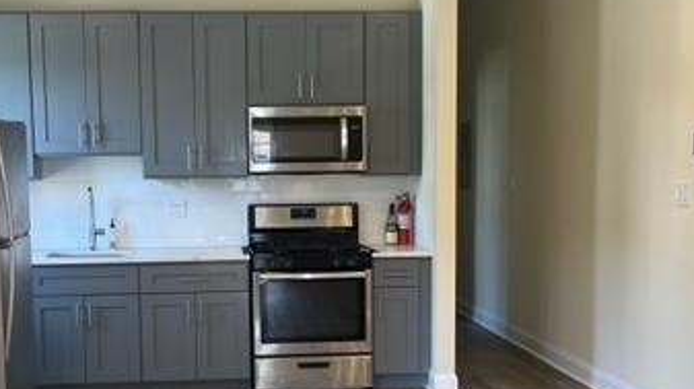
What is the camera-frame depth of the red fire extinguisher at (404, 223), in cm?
562.9
